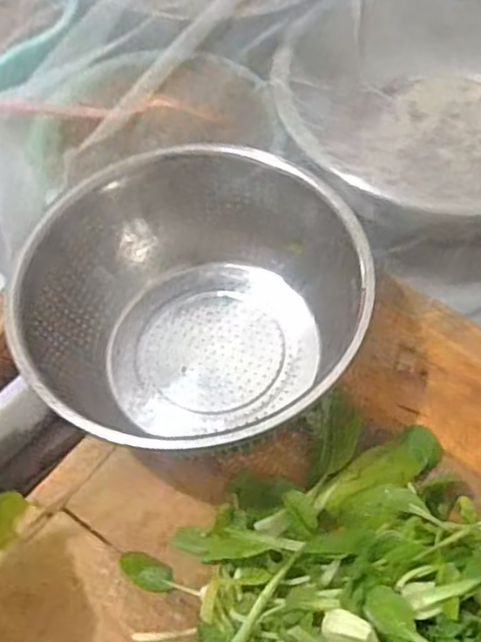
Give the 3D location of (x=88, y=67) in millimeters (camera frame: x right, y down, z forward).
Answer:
(-171, -289, 847)

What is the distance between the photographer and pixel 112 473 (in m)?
0.59

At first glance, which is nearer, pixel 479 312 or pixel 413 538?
pixel 413 538

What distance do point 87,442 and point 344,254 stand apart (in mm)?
291

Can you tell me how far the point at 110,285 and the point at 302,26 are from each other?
391 millimetres

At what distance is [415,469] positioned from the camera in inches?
22.11

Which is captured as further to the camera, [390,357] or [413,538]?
[390,357]

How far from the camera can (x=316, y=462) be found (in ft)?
1.85

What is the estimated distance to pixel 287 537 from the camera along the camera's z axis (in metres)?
0.52

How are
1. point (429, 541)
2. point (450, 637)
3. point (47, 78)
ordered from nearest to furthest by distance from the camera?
point (450, 637)
point (429, 541)
point (47, 78)

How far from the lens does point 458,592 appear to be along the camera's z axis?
1.366ft

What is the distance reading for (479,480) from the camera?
55.4 cm

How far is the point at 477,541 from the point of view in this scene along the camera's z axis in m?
0.46

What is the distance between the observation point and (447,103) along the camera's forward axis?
35.02 inches

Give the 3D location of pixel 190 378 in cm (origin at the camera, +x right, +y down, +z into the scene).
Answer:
(-4.7, 5.9, 64.5)

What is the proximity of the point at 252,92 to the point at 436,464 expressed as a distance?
47.1 centimetres

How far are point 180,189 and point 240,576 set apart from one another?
36.6 cm

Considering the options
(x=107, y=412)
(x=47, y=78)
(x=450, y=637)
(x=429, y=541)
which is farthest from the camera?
(x=47, y=78)

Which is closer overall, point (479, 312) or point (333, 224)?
point (333, 224)

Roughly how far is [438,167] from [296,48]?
215mm

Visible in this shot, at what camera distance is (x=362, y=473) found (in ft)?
1.83

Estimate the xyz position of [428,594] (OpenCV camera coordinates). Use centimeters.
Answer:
(13.3, 19.5, 42.4)

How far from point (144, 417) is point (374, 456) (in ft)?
0.72
